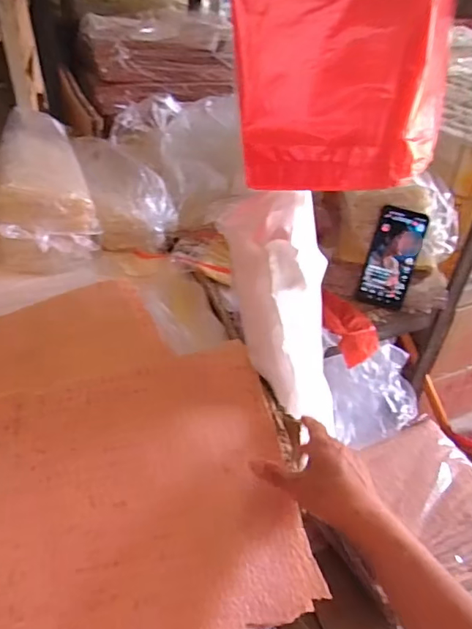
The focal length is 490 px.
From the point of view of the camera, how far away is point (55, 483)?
45.8 cm

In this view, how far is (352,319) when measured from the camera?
74.1cm

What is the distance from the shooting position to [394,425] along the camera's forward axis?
730 millimetres

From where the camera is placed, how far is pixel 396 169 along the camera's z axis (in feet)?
1.070

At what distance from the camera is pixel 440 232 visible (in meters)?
0.787

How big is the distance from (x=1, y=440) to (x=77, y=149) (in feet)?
2.021

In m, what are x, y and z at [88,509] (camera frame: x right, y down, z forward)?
(-0.132, 0.176, 0.443)

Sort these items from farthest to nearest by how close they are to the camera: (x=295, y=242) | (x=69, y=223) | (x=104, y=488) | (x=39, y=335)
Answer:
(x=69, y=223), (x=39, y=335), (x=295, y=242), (x=104, y=488)

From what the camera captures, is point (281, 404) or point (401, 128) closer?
point (401, 128)

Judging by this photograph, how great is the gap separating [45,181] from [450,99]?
83.7cm

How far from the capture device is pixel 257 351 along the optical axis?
0.536m

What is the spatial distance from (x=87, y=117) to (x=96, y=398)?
636 mm

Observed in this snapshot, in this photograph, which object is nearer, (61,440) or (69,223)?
(61,440)

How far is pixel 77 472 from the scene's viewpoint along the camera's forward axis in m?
0.468

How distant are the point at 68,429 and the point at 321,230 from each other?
62.6cm

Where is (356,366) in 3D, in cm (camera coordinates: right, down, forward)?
(18.8, 8.2, 76.9)

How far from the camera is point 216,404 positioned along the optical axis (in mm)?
526

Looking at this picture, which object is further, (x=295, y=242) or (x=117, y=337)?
(x=117, y=337)

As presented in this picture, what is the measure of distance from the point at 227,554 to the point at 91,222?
537 mm

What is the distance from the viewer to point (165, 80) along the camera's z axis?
4.043 ft

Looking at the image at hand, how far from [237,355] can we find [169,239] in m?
0.372

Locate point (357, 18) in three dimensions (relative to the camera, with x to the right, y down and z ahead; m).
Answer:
(0.076, -0.186, 0.309)

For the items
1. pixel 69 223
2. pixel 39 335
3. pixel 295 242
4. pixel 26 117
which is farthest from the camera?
pixel 26 117
